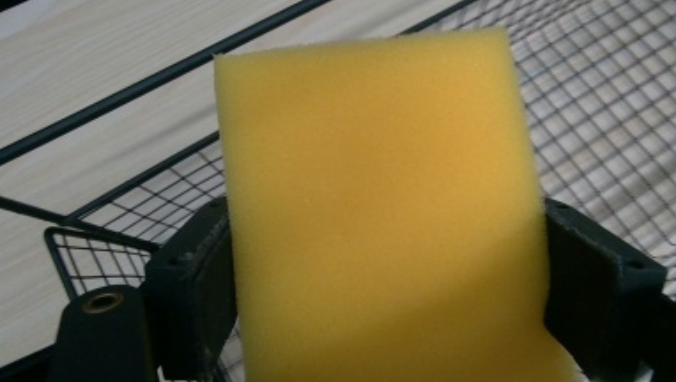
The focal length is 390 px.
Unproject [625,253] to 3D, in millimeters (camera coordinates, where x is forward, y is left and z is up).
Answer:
(66, -51, -11)

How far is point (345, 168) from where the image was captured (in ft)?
0.258

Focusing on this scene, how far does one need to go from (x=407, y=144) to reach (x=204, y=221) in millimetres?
46

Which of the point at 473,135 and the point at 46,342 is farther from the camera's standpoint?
the point at 46,342

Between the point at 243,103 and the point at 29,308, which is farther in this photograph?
the point at 29,308

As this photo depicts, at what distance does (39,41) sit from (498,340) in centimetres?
32.5

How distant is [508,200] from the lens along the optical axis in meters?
0.080

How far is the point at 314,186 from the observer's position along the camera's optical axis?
0.258 feet

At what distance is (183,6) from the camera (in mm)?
262

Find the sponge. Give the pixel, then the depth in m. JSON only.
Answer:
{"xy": [376, 218], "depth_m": 0.078}

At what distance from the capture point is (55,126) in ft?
0.356

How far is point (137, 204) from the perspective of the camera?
0.752ft

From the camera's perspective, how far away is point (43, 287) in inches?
8.68

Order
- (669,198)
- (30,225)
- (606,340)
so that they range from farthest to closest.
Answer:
(30,225), (669,198), (606,340)

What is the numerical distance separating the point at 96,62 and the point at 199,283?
0.833 ft

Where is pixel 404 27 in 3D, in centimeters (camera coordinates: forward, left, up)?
(24.7, -4.3, 10.6)

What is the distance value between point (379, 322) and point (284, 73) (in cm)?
5.4

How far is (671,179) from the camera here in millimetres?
212
